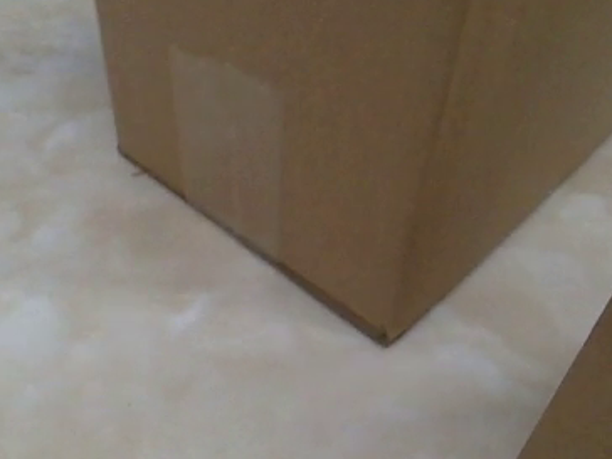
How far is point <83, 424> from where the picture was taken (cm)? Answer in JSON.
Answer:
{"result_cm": 17.3}
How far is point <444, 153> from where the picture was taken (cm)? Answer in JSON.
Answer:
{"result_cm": 15.6}
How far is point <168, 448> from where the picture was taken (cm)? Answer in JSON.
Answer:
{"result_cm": 17.0}
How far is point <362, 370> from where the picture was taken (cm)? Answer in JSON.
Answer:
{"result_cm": 19.3}
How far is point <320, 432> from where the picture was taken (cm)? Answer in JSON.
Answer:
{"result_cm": 17.7}
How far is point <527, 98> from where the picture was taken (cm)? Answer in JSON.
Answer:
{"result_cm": 17.5}
